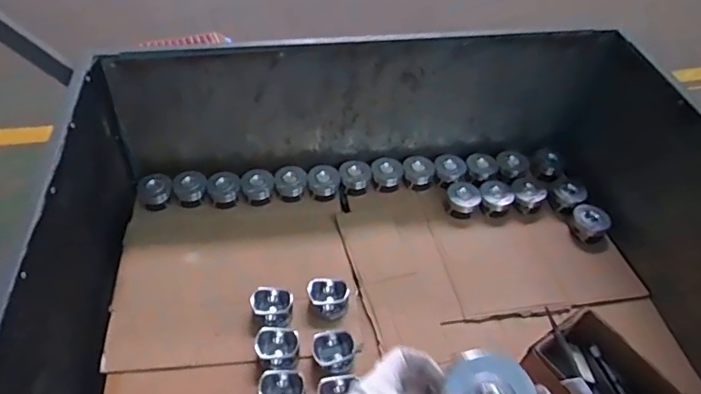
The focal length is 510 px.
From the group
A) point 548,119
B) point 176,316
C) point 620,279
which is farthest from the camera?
point 548,119

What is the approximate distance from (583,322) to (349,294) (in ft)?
1.35

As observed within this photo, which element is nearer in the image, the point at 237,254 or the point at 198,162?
the point at 237,254

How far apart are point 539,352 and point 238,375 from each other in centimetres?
49.5

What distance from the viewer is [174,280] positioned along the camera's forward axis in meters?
0.97

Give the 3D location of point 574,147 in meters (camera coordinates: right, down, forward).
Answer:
(0.496, -0.112, 1.155)

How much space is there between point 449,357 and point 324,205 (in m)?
0.43

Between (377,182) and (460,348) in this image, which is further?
(377,182)

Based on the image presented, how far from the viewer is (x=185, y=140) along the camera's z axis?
1111mm

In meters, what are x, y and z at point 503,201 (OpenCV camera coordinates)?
(0.330, 0.009, 1.119)

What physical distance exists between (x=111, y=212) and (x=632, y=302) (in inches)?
39.46

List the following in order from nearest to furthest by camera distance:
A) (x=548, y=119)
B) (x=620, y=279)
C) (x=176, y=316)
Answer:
(x=176, y=316) < (x=620, y=279) < (x=548, y=119)

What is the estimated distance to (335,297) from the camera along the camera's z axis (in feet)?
3.15

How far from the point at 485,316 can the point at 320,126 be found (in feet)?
1.70

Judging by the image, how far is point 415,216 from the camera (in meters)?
1.14

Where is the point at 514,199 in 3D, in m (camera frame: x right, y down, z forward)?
(0.356, 0.005, 1.133)

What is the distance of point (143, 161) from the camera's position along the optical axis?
3.728ft

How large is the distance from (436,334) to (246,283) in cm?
36.5

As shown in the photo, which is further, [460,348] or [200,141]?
[200,141]

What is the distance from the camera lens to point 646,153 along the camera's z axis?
3.218 ft

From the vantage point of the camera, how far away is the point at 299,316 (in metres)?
0.94

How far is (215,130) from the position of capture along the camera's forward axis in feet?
3.59

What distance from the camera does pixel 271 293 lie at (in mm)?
950
